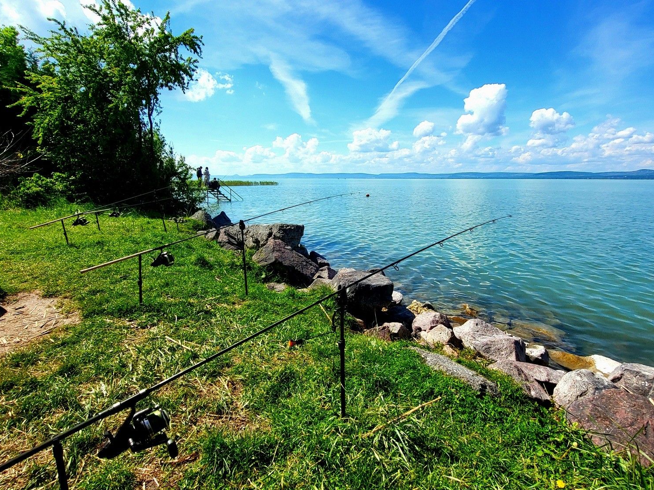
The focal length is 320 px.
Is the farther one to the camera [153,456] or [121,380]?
[121,380]

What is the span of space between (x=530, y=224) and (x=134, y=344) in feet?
105

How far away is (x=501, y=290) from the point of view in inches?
525

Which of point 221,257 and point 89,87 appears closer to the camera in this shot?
point 221,257

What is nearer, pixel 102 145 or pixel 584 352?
pixel 584 352

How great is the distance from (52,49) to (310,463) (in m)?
27.0

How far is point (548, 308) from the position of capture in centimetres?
1159

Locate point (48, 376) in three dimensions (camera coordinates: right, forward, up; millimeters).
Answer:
(-4068, 4839, -1934)

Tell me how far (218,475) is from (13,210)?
770 inches

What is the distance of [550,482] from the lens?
3.38m

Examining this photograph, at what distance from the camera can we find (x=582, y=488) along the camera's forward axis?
334 centimetres

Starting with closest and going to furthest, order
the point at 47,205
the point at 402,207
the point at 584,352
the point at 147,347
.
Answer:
1. the point at 147,347
2. the point at 584,352
3. the point at 47,205
4. the point at 402,207

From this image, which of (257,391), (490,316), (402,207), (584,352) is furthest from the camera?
(402,207)

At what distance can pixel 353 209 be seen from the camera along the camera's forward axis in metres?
41.7

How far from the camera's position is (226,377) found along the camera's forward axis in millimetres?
5107

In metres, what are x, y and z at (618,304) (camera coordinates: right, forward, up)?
(10.90, 11.51, -2.25)

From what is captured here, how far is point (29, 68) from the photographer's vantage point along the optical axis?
21611 millimetres

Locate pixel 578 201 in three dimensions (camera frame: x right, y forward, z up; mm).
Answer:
(41805, 51469, 7162)

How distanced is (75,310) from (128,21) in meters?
22.6

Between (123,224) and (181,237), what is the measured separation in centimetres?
400

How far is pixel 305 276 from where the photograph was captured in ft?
38.3

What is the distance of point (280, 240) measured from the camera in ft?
49.7

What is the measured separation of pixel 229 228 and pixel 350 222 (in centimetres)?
1608
